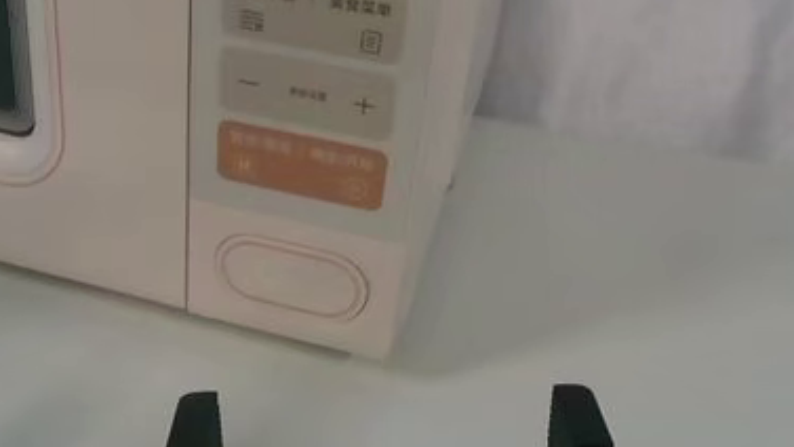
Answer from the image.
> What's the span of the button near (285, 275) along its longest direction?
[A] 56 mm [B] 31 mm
[A] 56 mm
